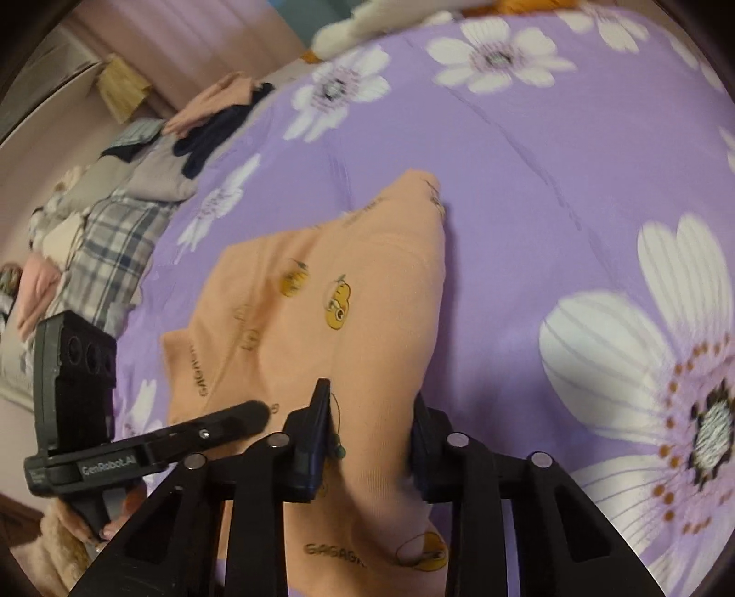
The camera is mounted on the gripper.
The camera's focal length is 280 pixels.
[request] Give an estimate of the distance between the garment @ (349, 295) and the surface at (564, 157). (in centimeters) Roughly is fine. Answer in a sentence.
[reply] The actual distance between the garment @ (349, 295) and the surface at (564, 157) is close to 19 centimeters.
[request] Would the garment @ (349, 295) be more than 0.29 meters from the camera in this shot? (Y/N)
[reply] N
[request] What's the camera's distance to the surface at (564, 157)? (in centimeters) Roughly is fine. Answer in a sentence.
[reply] Seen from the camera, the surface at (564, 157) lies at a depth of 15 centimeters.
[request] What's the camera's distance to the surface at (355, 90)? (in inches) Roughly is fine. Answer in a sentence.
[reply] In camera coordinates, the surface at (355, 90) has a depth of 15 inches.
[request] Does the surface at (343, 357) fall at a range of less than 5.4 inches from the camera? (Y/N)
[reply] Y
